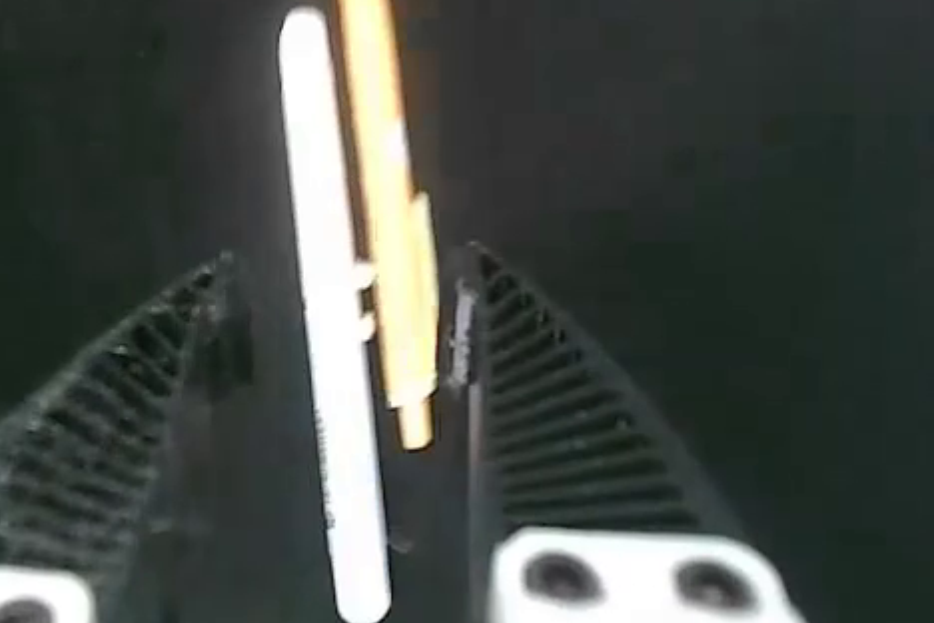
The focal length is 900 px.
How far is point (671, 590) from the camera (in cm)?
7.5
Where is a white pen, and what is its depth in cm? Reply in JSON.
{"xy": [322, 298], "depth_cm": 21.4}
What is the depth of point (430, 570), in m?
0.207
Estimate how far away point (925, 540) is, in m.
0.223
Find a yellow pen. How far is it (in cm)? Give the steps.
Pixel: (380, 140)
Edges: (356, 163), (410, 156)
Apparent size = sqrt((410 - 356)**2 + (163 - 156)**2) = 54 px
Real size ~ 1.3 cm
Distance from the camera = focal length * real size / apparent size = 900 * 1.3 / 54 = 21.7 cm
